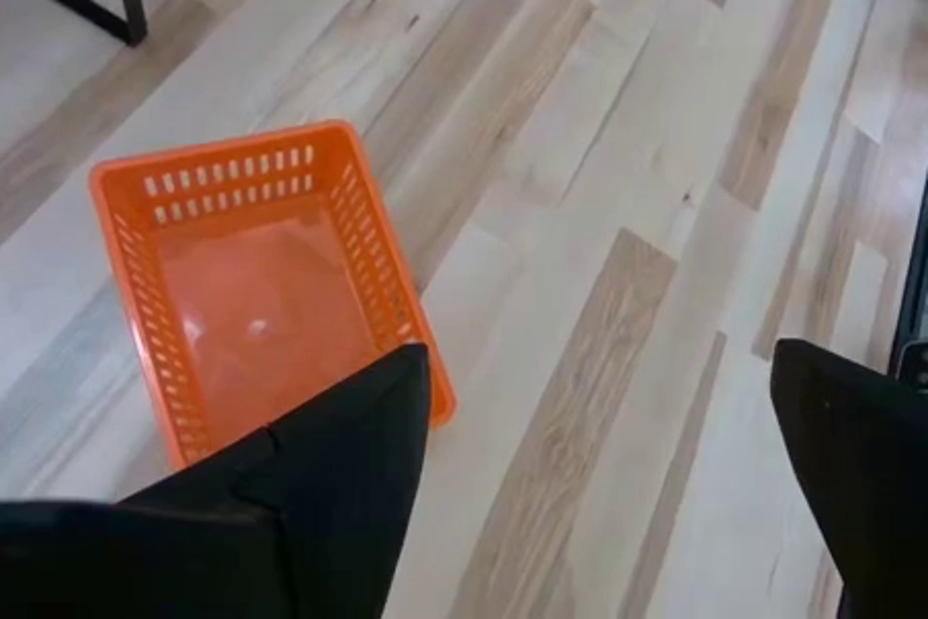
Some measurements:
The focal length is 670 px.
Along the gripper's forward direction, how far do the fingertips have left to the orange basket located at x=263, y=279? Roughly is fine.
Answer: 9 in
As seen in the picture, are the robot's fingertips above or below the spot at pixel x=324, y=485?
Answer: above
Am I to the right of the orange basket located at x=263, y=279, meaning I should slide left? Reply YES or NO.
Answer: YES
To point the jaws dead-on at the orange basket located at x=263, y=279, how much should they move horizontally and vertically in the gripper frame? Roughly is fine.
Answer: 6 in to the left, then 3 in down
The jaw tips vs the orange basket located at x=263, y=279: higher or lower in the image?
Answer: lower
